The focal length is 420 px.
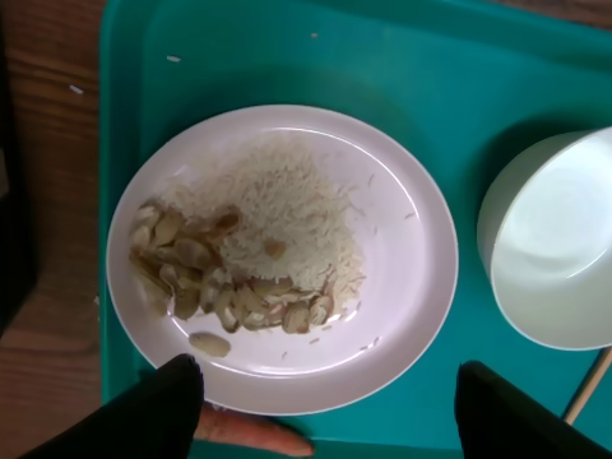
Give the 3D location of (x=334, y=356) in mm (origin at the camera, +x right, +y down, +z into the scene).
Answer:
(19, 81, 264)

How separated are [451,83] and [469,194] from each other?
6.2 cm

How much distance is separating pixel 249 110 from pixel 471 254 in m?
0.15

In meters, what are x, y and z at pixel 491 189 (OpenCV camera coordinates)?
(0.103, -0.022, 0.224)

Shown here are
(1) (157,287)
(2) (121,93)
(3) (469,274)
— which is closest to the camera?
(2) (121,93)

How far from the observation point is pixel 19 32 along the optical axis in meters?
0.20

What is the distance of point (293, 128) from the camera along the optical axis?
0.687 feet

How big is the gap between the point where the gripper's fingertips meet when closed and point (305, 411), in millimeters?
182

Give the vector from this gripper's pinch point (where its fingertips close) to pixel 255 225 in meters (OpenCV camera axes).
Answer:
(-0.031, -0.036, 0.122)

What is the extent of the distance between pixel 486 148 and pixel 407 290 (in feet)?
0.30

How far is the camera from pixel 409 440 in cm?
30.1

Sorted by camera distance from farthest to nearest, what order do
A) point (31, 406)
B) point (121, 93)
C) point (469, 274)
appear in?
point (31, 406) > point (469, 274) > point (121, 93)

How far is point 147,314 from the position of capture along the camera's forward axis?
9.50 inches

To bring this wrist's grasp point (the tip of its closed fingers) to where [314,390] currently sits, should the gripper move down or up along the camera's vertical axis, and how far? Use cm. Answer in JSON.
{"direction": "down", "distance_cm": 6.9}

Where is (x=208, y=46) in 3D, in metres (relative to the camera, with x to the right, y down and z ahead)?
(-0.046, -0.087, 0.199)

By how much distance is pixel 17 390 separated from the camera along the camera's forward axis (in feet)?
0.90

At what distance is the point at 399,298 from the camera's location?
0.25m

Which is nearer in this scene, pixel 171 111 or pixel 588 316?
pixel 171 111

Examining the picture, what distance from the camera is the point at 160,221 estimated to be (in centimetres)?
21.8

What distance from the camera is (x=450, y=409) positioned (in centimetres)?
29.1

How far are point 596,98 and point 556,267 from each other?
9.9cm

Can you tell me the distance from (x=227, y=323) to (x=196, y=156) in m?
0.10

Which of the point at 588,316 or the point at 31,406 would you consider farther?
the point at 31,406

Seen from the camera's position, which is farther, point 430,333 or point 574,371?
point 574,371

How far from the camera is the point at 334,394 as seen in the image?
0.26 metres

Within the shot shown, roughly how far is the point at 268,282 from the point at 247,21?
0.13m

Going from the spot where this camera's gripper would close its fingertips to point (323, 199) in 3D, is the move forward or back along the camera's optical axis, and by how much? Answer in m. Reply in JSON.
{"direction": "forward", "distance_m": 0.125}
